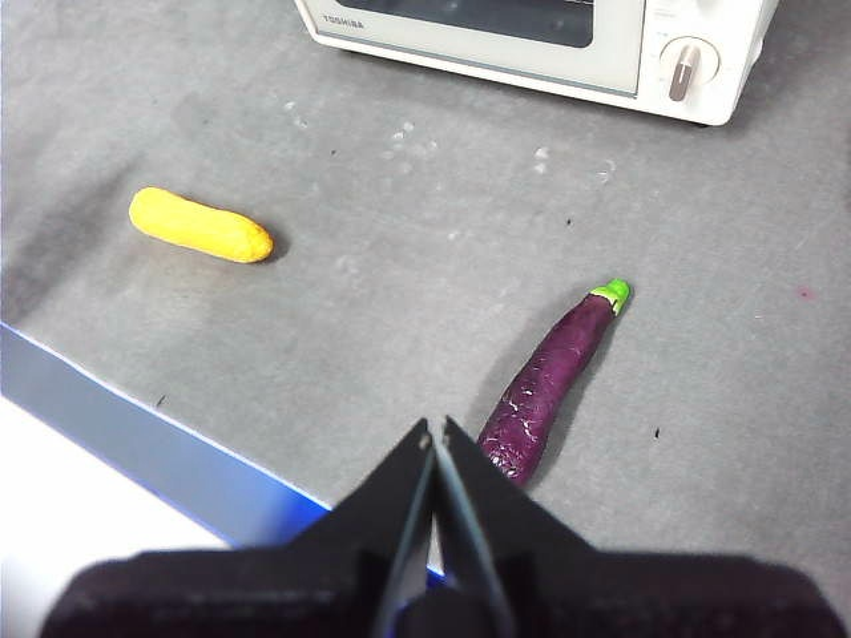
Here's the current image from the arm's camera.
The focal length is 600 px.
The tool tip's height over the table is 25.0 cm.
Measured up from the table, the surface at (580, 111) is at 0.0 cm.
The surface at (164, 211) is 3.5 cm above the table.
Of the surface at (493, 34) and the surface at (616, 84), the surface at (493, 34) is higher.
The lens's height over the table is 37.9 cm.
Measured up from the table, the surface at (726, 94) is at 5.4 cm.
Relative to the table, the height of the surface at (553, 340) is 3.1 cm.
